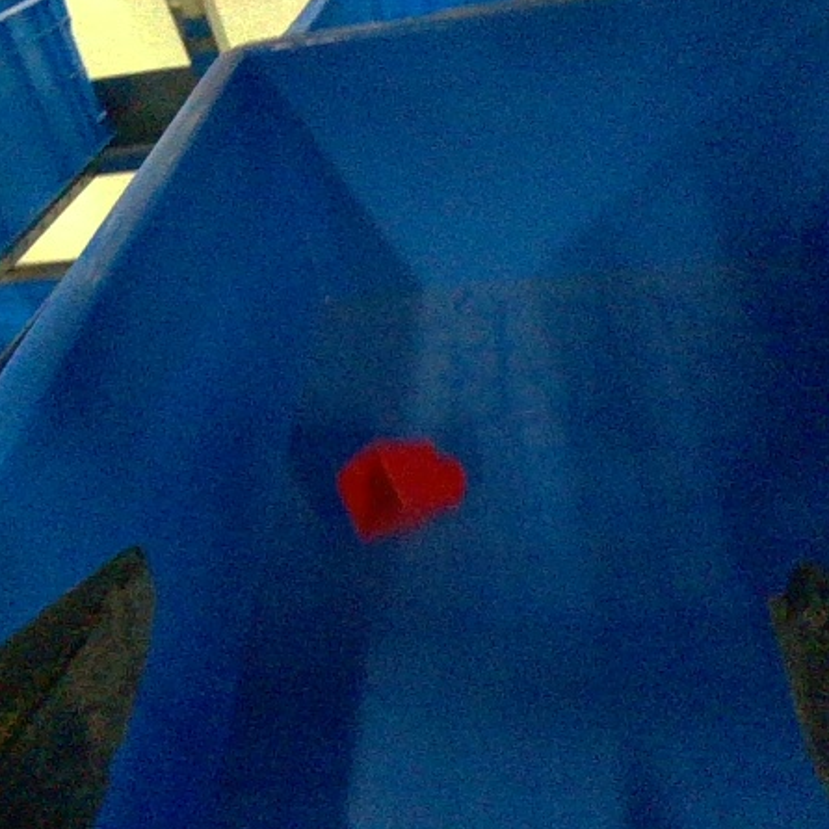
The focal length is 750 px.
Lateral offset direction of the small red block relative to the TCP: left or right? Reply in plain English.
In the photo, the small red block is found to the left of the gripper.
distance from camera to the small red block? Reply in plain English.
The small red block has a depth from the camera of 36.6cm.
